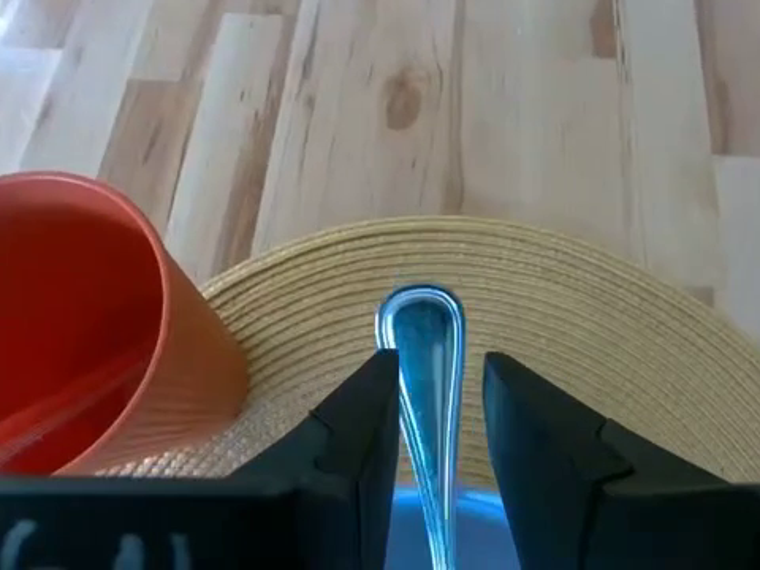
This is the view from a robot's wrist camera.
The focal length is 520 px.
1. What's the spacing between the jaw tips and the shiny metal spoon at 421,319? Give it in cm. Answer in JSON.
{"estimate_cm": 1.9}
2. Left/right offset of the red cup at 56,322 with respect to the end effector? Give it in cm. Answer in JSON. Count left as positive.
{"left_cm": 13.0}
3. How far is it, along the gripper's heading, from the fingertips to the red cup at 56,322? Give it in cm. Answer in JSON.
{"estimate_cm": 6.4}
